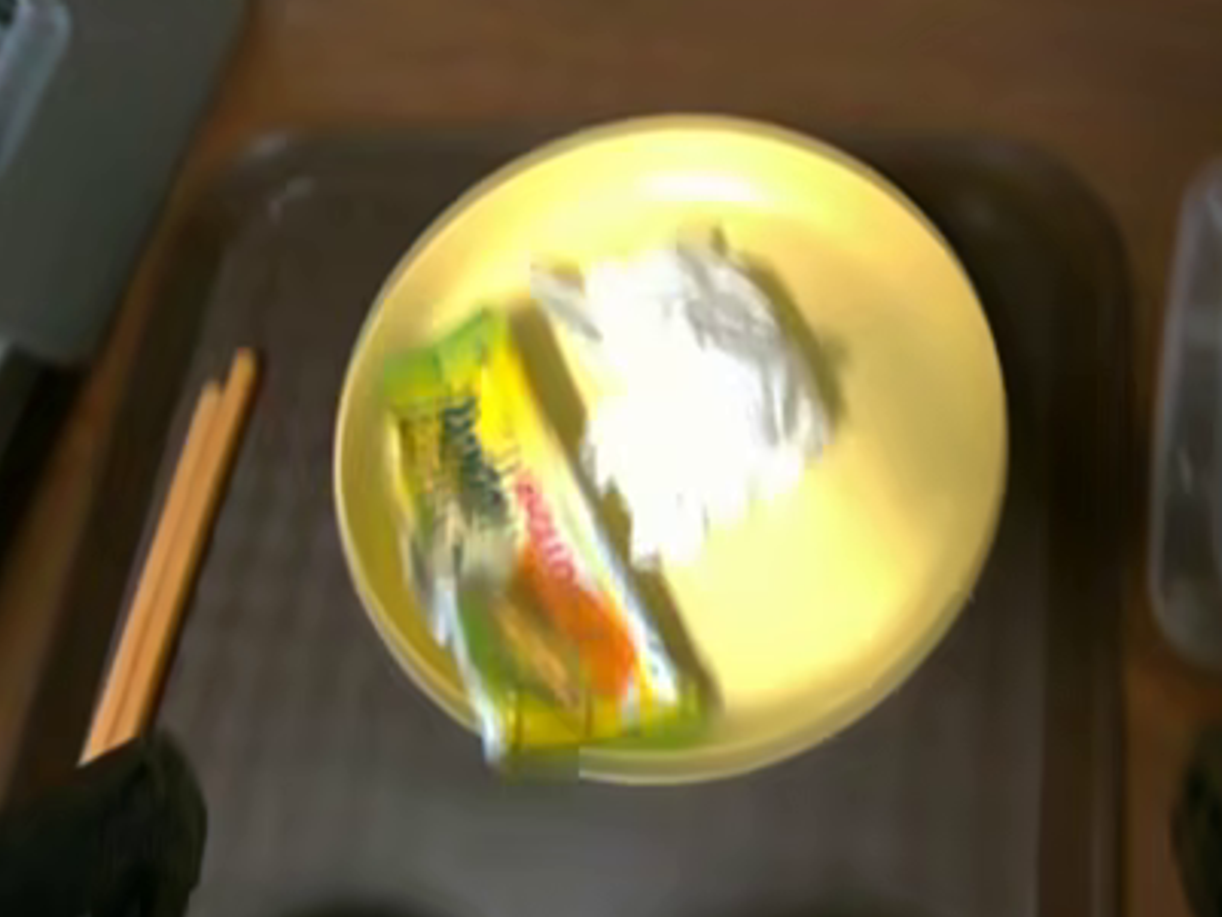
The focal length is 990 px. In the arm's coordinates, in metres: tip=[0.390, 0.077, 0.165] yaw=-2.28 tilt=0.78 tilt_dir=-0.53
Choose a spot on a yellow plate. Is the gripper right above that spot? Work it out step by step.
Yellow plate: pixel (821, 592)
Where the gripper would land: (786, 805)
Gap right in the picture ≈ 0.011 m
Gap up in the picture ≈ 0.055 m
Picture right, in the arm's axes = (cos(yaw), sin(yaw)) = (cos(-2.28), sin(-2.28)) = (-0.651, -0.759)
Picture up, in the arm's axes = (-sin(yaw), cos(yaw)) = (0.759, -0.651)
Move = gap right · picture right + gap up · picture up = 0.011 · (-0.651, -0.759) + 0.055 · (0.759, -0.651) = (0.035, -0.044) m
New position = tip + move = (0.390, 0.077) + (0.035, -0.044) = (0.425, 0.033) m
Distance to move = √(0.035² + (-0.044)²) = 0.056 m
Lined up (within 0.02 m)? 0.056 ≥ 0.02, so no
